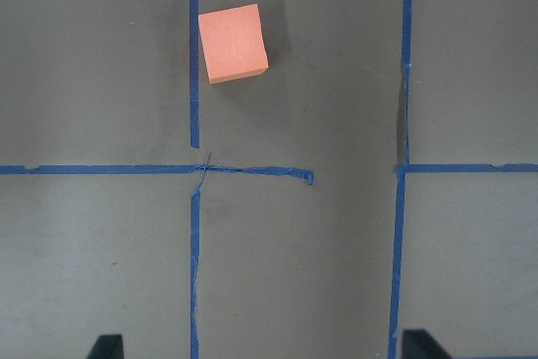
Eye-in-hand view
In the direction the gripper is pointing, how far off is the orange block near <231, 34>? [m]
Around 0.309 m forward.

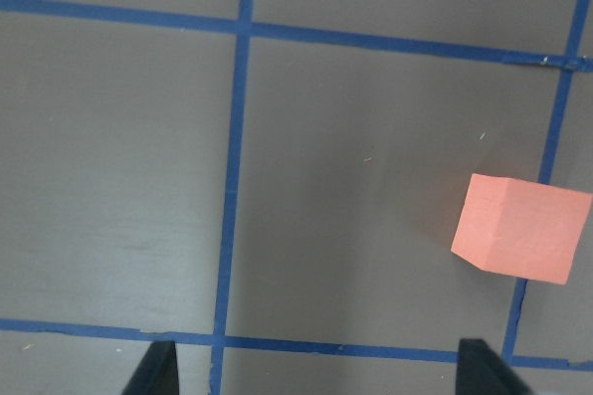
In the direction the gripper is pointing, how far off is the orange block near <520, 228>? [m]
Around 0.159 m forward.

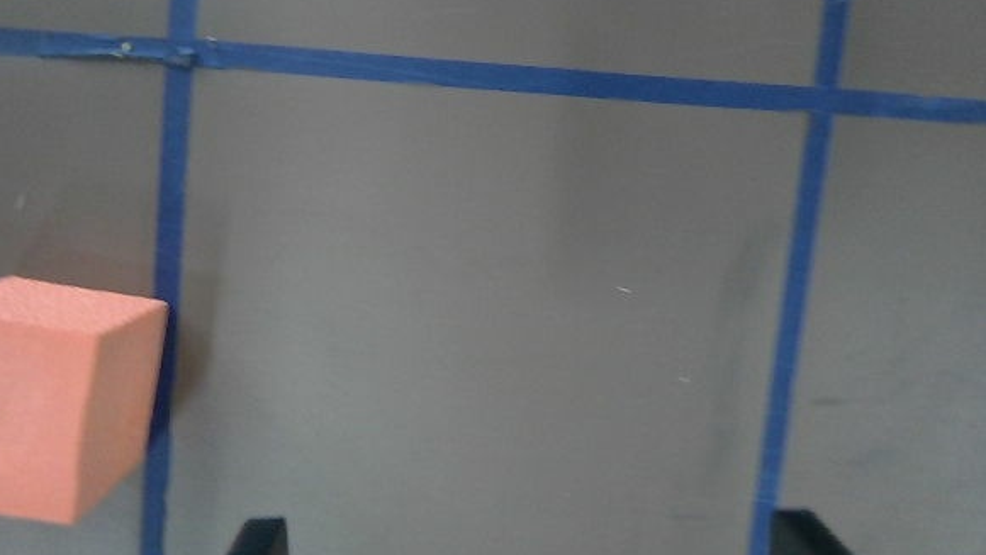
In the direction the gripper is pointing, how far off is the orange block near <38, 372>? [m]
Around 0.080 m forward.

